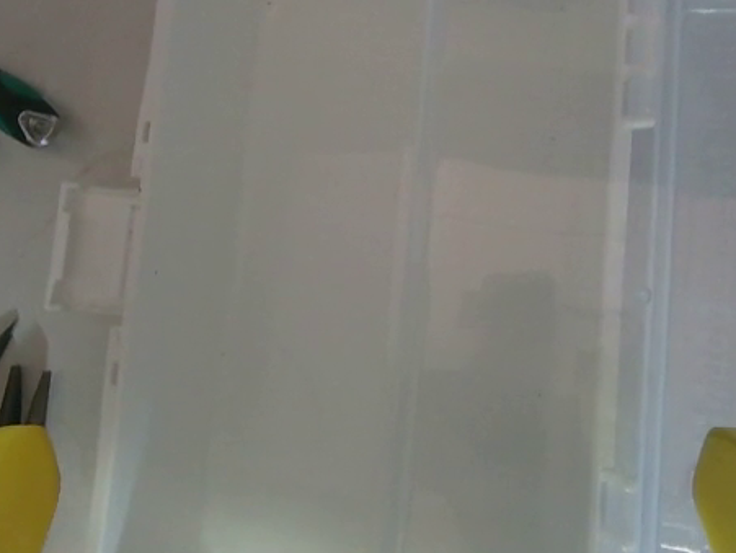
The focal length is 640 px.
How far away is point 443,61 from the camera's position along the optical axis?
26.0 centimetres

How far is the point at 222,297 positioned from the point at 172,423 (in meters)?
0.058

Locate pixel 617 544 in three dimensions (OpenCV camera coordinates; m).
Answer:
(0.091, 0.097, 0.240)

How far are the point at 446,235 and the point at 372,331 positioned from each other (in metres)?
0.049

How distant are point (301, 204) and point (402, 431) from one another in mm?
101

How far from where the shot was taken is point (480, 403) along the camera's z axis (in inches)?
9.88

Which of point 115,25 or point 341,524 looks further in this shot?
point 115,25

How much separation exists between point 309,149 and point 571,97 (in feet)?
0.358

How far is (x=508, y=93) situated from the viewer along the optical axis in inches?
9.99

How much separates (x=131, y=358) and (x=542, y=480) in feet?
0.507

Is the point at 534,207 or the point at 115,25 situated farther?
the point at 115,25

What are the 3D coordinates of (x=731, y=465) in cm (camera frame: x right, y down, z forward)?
(4.9, 2.6, 8.8)

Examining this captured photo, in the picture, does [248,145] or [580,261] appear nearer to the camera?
[580,261]

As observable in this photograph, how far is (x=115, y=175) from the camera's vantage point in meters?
0.293

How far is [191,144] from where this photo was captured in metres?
0.233

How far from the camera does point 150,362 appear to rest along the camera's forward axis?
0.214m

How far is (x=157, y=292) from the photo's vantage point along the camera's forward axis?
8.47 inches

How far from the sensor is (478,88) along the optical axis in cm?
25.6

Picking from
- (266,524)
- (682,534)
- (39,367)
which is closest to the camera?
(682,534)

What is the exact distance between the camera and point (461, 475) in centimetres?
25.1

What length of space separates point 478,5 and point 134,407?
202mm

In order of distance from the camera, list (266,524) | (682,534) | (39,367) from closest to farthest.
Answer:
(682,534), (266,524), (39,367)

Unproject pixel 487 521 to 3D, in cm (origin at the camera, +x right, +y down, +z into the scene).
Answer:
(4.5, 9.2, 24.9)
